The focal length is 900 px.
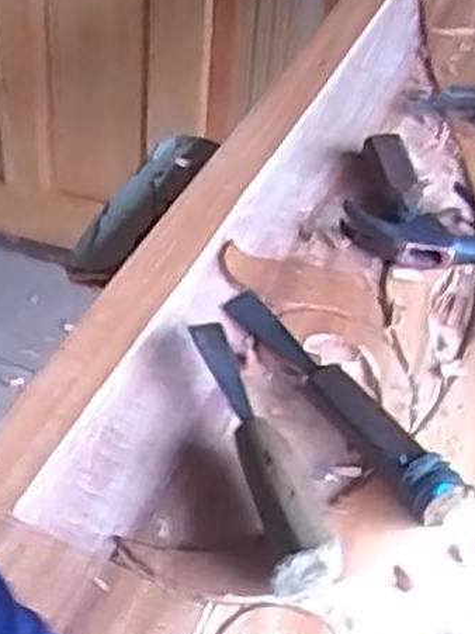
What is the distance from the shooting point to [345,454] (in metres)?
0.544

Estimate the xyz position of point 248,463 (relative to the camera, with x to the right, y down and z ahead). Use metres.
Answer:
(0.006, 0.084, 0.509)

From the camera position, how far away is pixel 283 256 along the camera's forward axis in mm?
679

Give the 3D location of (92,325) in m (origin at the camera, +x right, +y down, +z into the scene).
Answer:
(-0.099, 0.007, 0.618)

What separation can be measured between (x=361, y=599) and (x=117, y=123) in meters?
1.499

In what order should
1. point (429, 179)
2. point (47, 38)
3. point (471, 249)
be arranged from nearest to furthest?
point (471, 249)
point (429, 179)
point (47, 38)

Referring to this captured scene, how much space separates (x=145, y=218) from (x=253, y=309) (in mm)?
157

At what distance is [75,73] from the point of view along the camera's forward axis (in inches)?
73.15

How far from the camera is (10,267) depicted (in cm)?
199.6

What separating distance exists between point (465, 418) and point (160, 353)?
0.204m

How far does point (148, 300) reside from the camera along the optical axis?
63.7cm

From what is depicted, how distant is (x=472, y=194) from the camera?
2.364 ft

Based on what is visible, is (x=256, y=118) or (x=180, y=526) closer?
(x=180, y=526)

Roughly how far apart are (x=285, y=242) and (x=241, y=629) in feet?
1.047

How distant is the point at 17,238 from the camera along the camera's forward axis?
2.058 metres

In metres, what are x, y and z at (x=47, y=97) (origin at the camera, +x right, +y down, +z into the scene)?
(-0.387, -0.439, 1.914)

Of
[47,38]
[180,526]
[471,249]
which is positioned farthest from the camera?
[47,38]

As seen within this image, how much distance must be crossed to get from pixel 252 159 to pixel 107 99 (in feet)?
3.780

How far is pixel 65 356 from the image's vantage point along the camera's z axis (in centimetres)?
59.5

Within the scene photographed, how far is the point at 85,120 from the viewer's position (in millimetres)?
1890

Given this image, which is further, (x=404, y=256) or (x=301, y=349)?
(x=404, y=256)

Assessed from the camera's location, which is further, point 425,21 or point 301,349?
point 425,21

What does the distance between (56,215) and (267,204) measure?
4.448 feet
